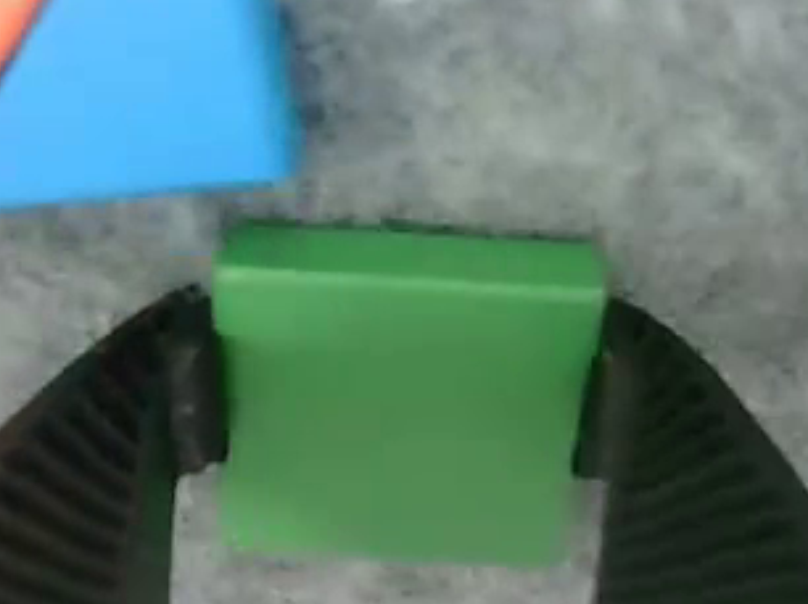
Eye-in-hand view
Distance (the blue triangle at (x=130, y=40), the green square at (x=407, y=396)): 42 millimetres
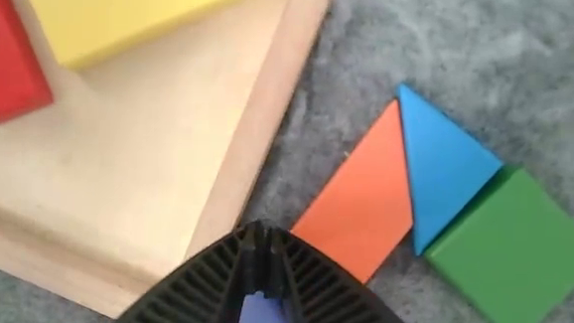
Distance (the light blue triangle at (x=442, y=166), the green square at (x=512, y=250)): 30 millimetres
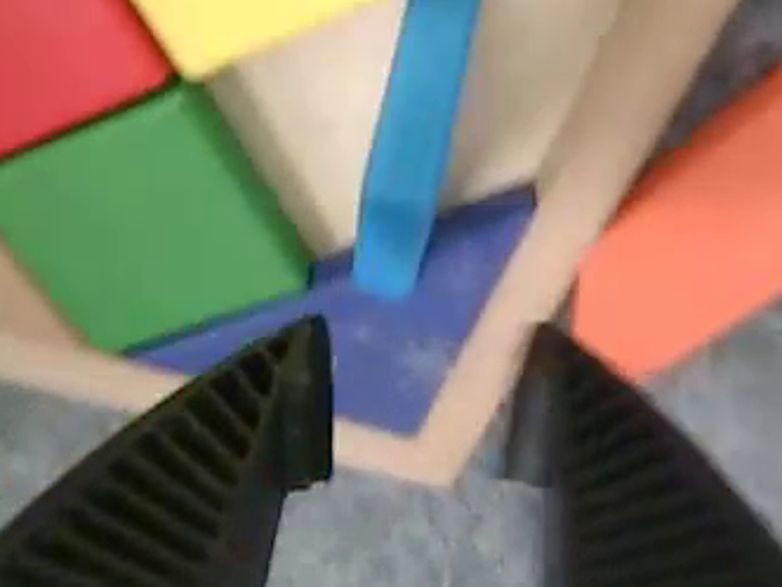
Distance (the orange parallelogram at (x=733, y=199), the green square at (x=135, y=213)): 83 millimetres
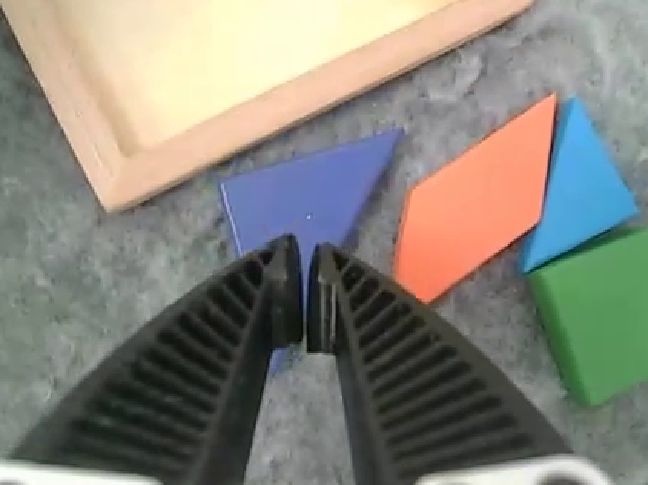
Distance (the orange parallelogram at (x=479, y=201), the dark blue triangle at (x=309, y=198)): 43 millimetres
